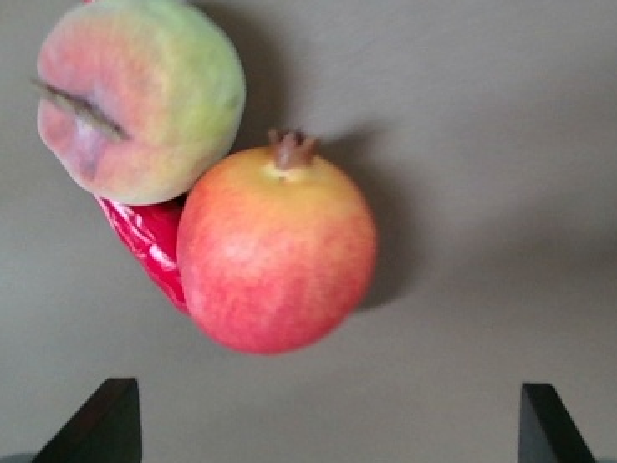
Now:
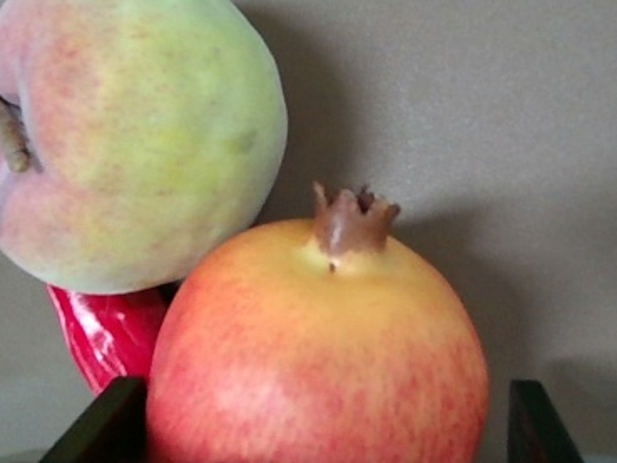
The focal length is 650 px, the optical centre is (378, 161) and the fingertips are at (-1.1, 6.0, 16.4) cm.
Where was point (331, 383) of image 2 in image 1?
[287, 238]
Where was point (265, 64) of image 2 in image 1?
[233, 52]
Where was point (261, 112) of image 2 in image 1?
[243, 85]
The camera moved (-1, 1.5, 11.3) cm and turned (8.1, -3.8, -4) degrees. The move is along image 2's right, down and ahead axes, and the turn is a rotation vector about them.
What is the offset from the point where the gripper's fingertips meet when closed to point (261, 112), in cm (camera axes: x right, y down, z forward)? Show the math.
Match in image 1: (243, 85)
Lens distortion: small
With the camera's turn undone = (243, 85) rotated by (-8.1, 3.8, 4) degrees = (291, 170)
Parallax in y = 170 − 112 = 58 px
Pixels from centre = 170 − 161 = 9 px
Depth = (focal length × move down − pixels from centre × move ahead) / parallax = (650 × 1.5 − 9 × 11.3) / 58 = (975 − 101.7) / 58 = 873.3 / 58 = 15.1 cm
Right of the camera = (x − centre x) × depth / focal length = (261 − 378) × 15.1 / 650 = -2.7 cm
Down from the camera = (y − centre y) × depth / focal length = (112 − 161) × 15.1 / 650 = -1.1 cm
From the fingertips = (right, down, depth) − fingertips = (-2.7, -1.1, 15.1) − (-1.1, 6.0, 16.4) = (-1.6, -7.1, -1.3) cm
Between the fingers? no
